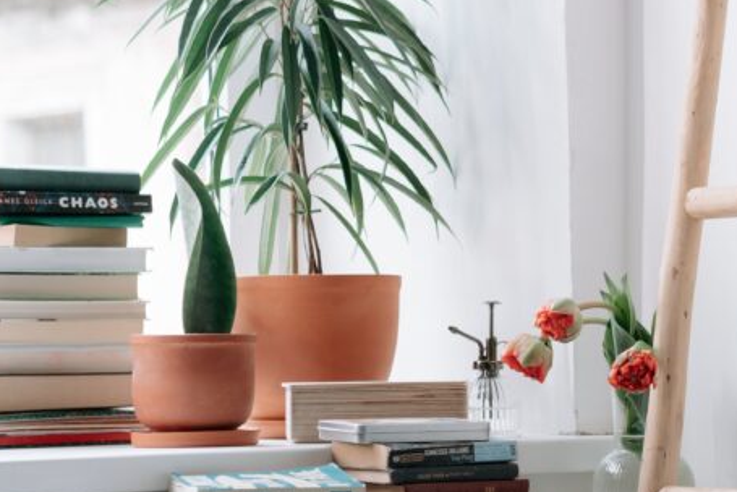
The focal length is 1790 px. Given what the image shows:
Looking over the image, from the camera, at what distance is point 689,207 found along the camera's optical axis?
1.95 meters

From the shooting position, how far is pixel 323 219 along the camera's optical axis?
9.16 ft

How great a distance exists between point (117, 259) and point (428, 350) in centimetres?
54

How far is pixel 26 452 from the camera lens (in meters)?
2.02

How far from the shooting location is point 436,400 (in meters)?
2.09

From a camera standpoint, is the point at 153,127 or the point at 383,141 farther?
the point at 153,127

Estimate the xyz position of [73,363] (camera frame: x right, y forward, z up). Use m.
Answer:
(-0.35, 2.17, -0.14)

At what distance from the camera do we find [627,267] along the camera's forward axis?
230 centimetres

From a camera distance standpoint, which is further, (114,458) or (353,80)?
(353,80)

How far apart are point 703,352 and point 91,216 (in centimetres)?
77

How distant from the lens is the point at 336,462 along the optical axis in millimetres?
2025

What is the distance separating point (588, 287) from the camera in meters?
2.25

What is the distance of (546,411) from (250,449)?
0.46m

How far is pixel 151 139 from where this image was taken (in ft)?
8.94

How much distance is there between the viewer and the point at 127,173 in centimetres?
225

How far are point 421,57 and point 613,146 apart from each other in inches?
11.2

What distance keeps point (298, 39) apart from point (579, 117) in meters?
0.37

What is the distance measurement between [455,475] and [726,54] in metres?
0.60

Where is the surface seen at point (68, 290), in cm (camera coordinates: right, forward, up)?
(-36, 220, -5)

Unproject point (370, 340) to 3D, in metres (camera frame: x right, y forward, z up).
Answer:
(0.00, 2.31, -0.12)

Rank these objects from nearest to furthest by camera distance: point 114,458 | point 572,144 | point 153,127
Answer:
point 114,458
point 572,144
point 153,127

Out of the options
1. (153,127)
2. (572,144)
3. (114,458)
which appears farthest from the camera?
(153,127)

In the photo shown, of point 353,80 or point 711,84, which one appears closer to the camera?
point 711,84
